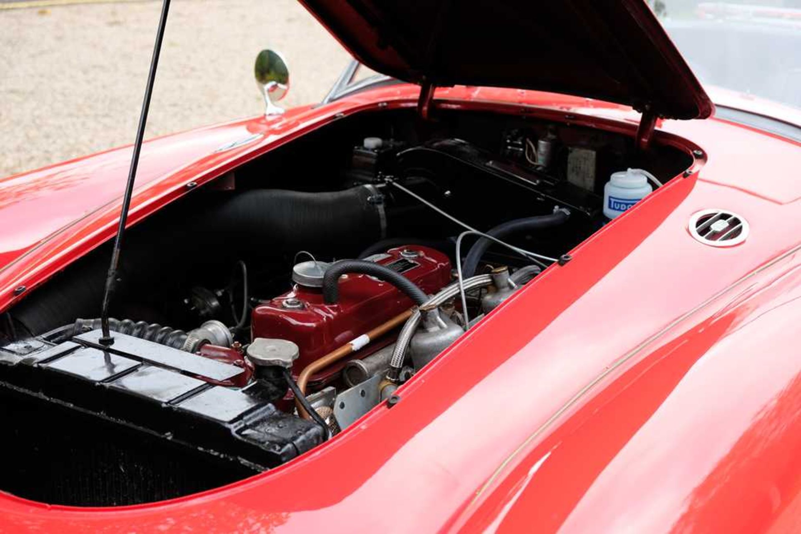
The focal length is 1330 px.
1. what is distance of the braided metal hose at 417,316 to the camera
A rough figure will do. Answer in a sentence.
From the lens, the braided metal hose at 417,316 is about 7 ft away.
